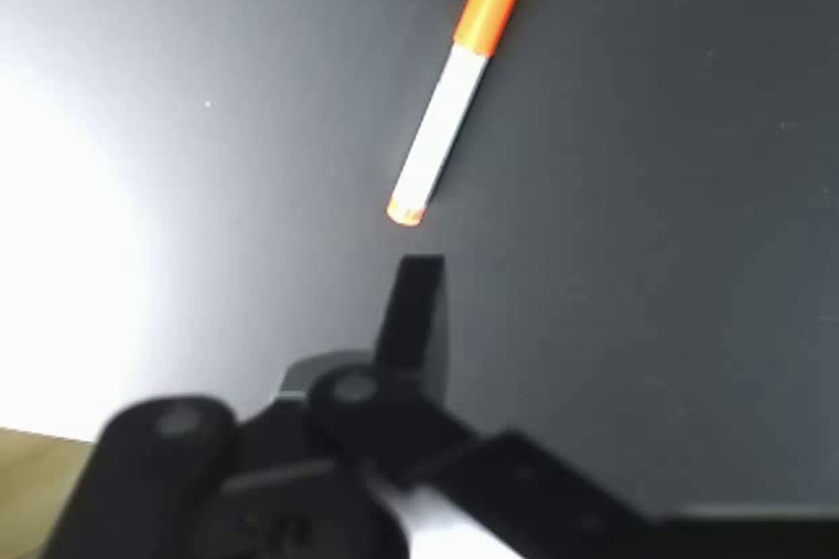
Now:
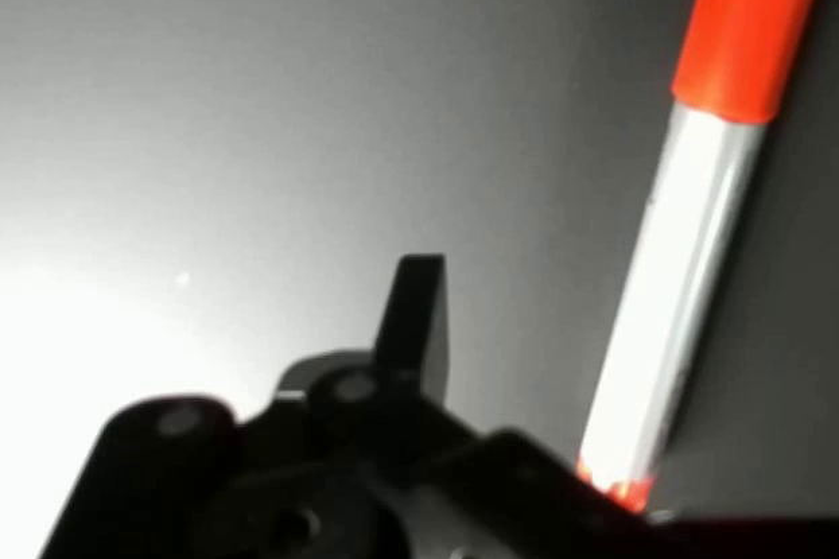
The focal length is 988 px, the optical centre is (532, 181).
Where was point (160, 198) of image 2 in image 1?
[206, 62]
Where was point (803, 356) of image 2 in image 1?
[492, 158]
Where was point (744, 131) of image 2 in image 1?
[481, 58]
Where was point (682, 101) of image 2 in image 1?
[458, 43]
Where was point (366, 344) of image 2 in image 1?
[295, 141]
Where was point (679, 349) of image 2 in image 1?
[444, 148]
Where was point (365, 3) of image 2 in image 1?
out of view
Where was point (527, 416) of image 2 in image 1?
[366, 181]
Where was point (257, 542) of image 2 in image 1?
on the gripper
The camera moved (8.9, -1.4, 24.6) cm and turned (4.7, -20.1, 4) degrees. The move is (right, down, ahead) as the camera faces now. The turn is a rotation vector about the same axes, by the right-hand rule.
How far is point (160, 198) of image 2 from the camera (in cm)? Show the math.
Match in image 1: (206, 62)
Lens distortion: small
Corrected for the turn = (206, 62) rotated by (-4.7, 20.1, -4) degrees = (560, 158)
Parallax in x = 560 - 160 = 400 px
Pixels from centre = 560 - 532 = 28 px
Depth = (focal length × move right - pixels from centre × move ahead) / parallax = (988 × 8.9 - 28 × 24.6) / 400 = (8793.2 - 688.8) / 400 = 8104.4 / 400 = 20.3 cm
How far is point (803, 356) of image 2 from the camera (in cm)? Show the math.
Match in image 1: (492, 158)
Lens distortion: small
Corrected for the turn = (492, 158) rotated by (-4.7, 20.1, -4) degrees = (850, 231)
Parallax in y = 231 - 356 = -125 px
Pixels from centre = 231 - 181 = 50 px
Depth = (focal length × move down - pixels from centre × move ahead) / parallax = (988 × (-1.4) - 50 × 24.6) / (-125) = (-1383.2 - 1230) / (-125) = -2613.2 / (-125) = 20.9 cm
